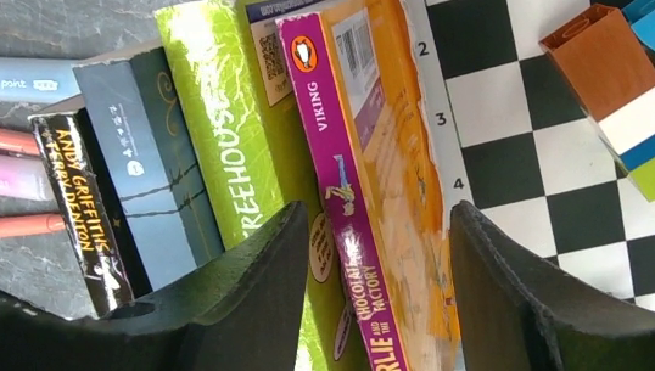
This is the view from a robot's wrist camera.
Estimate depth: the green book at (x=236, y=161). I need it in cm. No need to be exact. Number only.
15
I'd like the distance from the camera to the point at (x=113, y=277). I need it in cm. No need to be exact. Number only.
18
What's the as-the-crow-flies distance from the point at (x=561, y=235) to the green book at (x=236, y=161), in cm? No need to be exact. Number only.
20
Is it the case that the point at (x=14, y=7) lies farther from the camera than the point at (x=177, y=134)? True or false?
true
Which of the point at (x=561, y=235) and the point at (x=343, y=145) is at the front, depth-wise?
point at (x=343, y=145)
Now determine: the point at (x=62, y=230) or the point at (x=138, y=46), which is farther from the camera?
point at (x=62, y=230)
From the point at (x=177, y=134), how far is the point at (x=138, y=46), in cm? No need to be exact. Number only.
3
